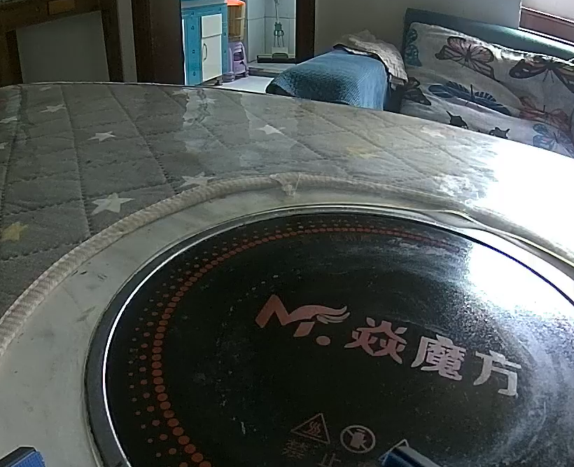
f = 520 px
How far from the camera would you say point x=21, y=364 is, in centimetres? 18.7 centimetres
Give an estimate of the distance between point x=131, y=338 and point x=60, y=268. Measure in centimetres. 6.7 centimetres
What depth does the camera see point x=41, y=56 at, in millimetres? 2465 millimetres
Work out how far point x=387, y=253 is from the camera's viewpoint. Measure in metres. 0.273 metres
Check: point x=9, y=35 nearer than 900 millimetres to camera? no
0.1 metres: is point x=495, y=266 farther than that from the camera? yes
